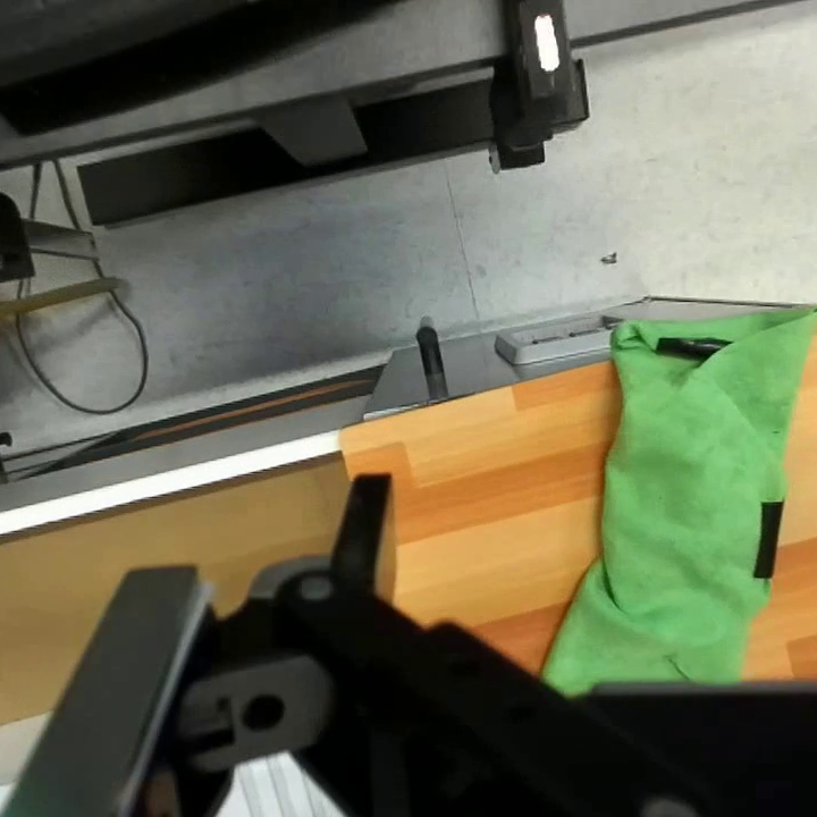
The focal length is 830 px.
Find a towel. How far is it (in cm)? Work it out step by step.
Location: (667, 605)
Opposite edges: (605, 483), (778, 519)
Apparent size = √((778 - 605)² + (519 - 483)²) = 177 px
Physical size ≈ 10.7 cm
Distance from the camera = focal length × physical size / apparent size = 830 × 10.7 / 177 = 50.2 cm
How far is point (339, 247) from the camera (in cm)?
108.9
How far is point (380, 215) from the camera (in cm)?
108.4
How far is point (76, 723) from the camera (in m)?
0.089
